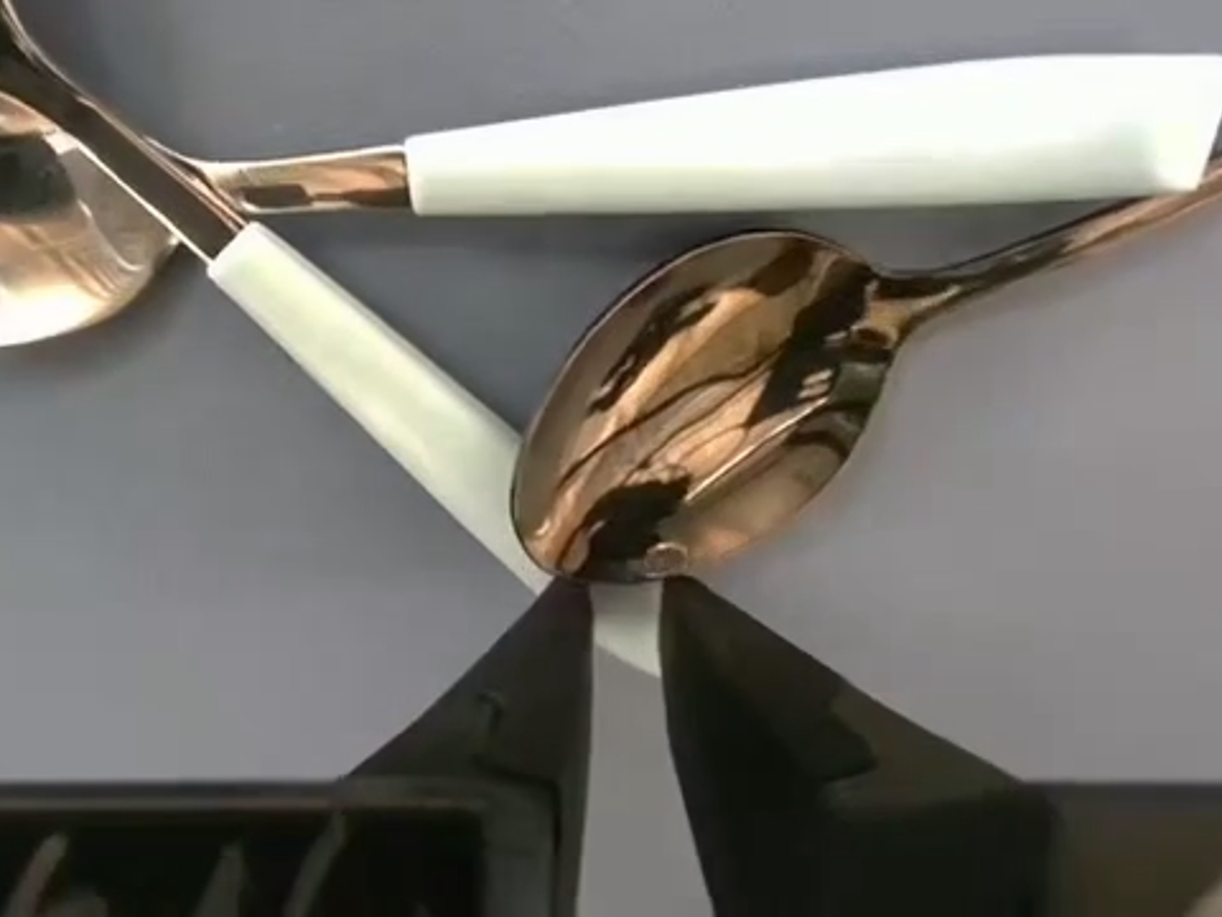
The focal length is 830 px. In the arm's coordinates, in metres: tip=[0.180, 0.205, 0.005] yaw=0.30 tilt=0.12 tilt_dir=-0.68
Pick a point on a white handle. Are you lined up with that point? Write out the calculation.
White handle: at (378, 406)
Going straight down, the gripper lands at: (626, 602)
Gap right in the image ≈ -0.031 m
Gap up in the image ≈ 0.026 m
Image right, in the arm's axes = (cos(yaw), sin(yaw)) = (cos(0.30), sin(0.30)) = (0.955, 0.296)
Image up, in the arm's axes = (-sin(yaw), cos(yaw)) = (-0.296, 0.955)
Move = gap right * image right + gap up * image up = -0.031 * (0.955, 0.296) + 0.026 * (-0.296, 0.955) = (-0.037, 0.016) m
Goal = tip + move = (0.180, 0.205) + (-0.037, 0.016) = (0.143, 0.221) m
Distance to move = sqrt((-0.037)^2 + 0.016^2) = 0.040 m
Lined up (within 0.02 m)? 0.040 >= 0.02, so no
